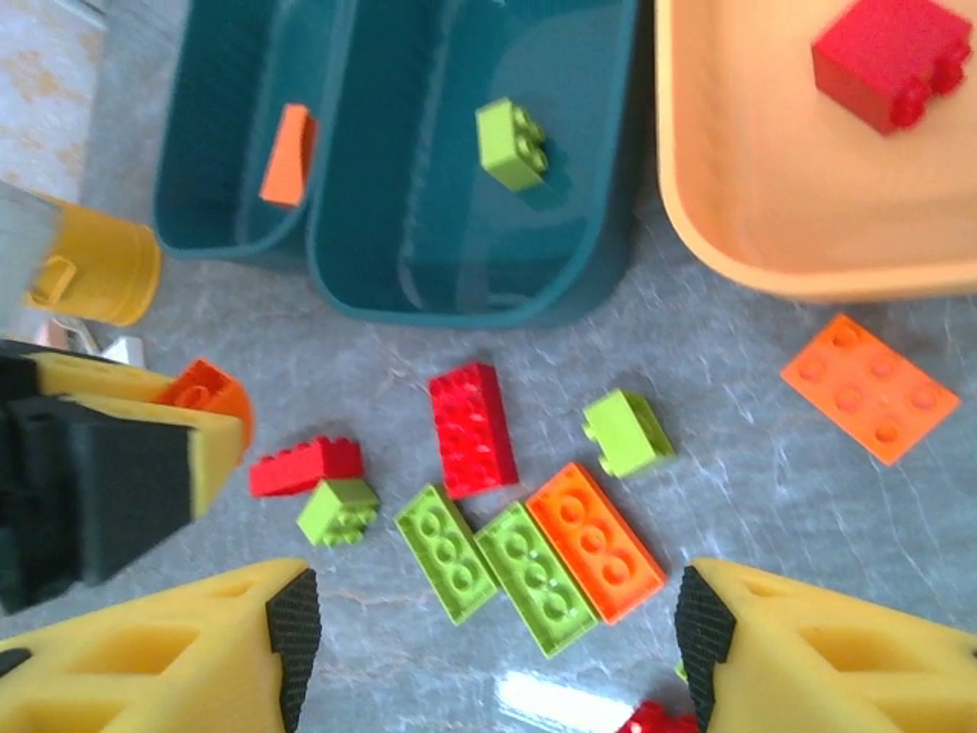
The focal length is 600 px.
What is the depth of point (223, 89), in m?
0.424
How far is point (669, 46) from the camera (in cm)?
21.8
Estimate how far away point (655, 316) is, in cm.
27.6
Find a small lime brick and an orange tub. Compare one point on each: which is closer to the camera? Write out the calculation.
Small lime brick: pixel (338, 515), depth: about 32.0 cm
Orange tub: pixel (802, 205), depth: about 24.6 cm
Compare the depths: 24.6 < 32.0
Closer: orange tub
